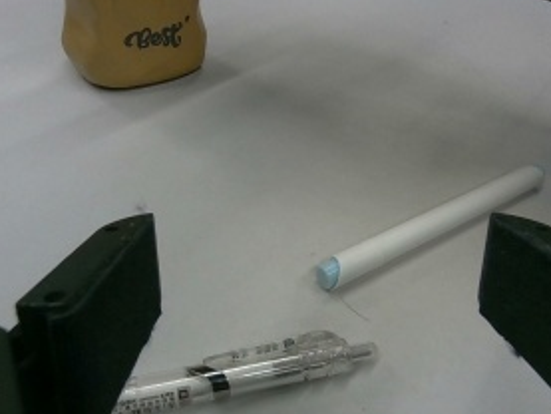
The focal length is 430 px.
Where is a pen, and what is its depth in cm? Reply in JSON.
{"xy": [313, 355], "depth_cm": 14.9}
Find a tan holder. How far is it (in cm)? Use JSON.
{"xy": [136, 34], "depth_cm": 23.5}
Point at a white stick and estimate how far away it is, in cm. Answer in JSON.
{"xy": [384, 247], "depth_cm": 18.4}
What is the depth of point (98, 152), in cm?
21.9
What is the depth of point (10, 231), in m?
0.180
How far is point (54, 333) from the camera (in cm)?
6.1
